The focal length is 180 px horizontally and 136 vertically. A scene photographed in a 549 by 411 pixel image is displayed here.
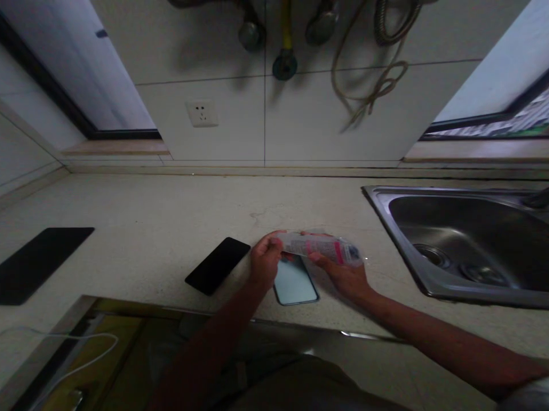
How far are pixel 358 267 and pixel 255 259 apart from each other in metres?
0.16

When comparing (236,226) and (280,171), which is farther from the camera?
(280,171)

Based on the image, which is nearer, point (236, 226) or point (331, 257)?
point (331, 257)

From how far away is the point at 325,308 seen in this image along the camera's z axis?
0.34 meters

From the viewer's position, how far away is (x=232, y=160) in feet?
2.15

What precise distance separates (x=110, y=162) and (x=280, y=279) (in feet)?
2.93

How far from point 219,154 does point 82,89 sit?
2.446 ft

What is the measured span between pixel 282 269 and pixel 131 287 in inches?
12.95

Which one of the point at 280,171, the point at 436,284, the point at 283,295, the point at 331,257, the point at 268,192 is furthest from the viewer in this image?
the point at 280,171

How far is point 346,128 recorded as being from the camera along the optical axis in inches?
22.38

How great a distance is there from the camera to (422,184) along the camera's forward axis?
0.72 meters

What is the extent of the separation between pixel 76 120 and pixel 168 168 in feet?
1.75

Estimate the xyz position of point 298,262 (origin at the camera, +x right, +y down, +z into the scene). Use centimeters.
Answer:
(4.9, 16.5, 40.1)

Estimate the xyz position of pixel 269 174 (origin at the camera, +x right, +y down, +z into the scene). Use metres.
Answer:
(-0.025, -0.160, 0.701)

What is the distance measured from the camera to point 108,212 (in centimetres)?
51.0

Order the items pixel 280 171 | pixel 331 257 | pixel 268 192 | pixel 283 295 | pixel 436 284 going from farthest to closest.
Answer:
1. pixel 280 171
2. pixel 268 192
3. pixel 436 284
4. pixel 283 295
5. pixel 331 257

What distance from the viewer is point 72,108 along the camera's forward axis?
63.9 centimetres

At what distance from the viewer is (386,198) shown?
0.64 meters

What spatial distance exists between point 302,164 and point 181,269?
1.891ft

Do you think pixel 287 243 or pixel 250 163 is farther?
pixel 250 163

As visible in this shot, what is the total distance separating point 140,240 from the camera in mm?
429

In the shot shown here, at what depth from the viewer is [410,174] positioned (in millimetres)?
697

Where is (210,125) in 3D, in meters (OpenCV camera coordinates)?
(-0.206, -0.340, 0.543)
